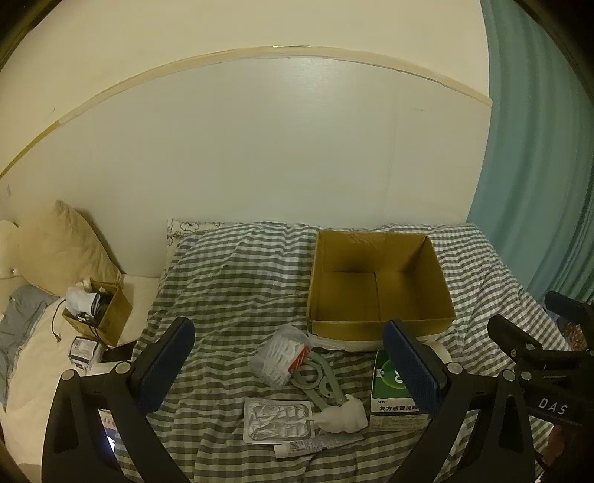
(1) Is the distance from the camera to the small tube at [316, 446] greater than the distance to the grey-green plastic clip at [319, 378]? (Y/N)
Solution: N
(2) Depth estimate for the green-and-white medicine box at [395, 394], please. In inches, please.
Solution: 9.9 inches.
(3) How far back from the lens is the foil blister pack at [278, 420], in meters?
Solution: Estimated at 0.247 meters.
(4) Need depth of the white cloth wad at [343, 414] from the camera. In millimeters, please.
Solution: Approximately 242 millimeters.
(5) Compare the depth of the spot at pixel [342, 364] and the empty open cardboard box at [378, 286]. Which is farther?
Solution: The empty open cardboard box at [378, 286] sits farther back.
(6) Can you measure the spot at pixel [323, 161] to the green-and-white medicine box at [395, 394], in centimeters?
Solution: About 46.9 centimeters.
